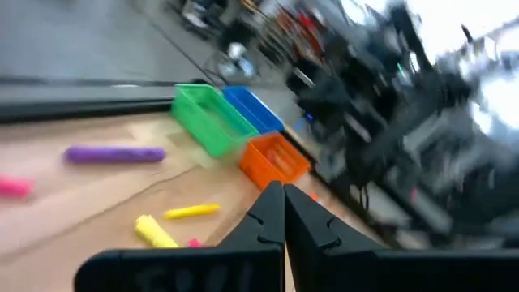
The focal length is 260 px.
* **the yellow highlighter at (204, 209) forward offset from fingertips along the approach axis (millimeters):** 209
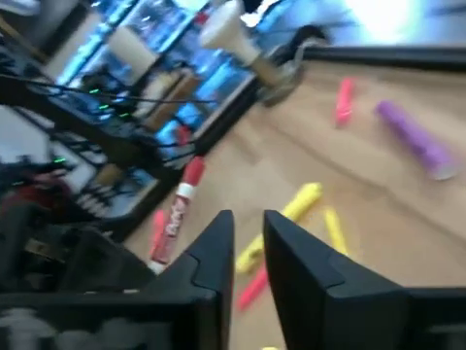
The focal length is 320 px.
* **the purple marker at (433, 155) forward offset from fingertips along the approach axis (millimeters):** 132
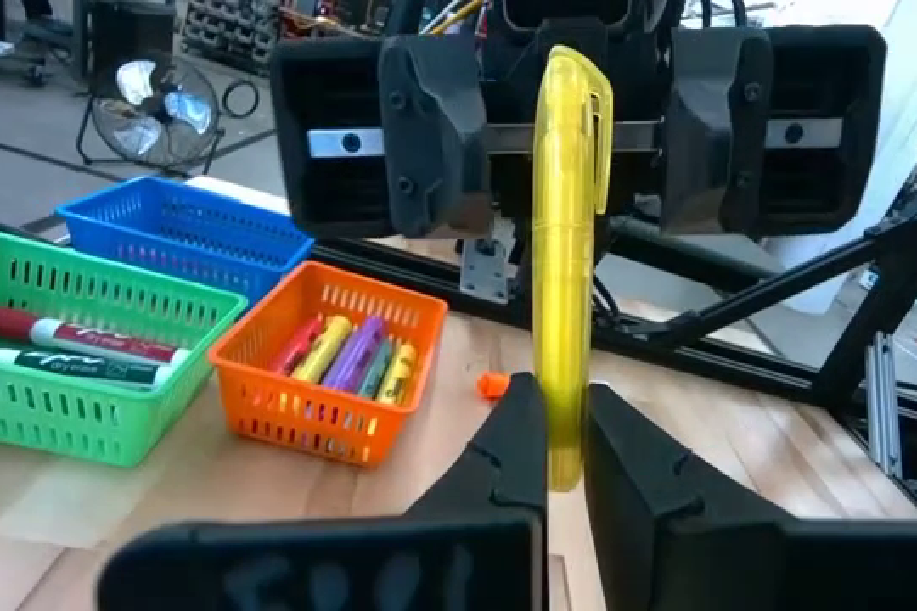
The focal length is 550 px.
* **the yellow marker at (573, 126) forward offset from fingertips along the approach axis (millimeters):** 17
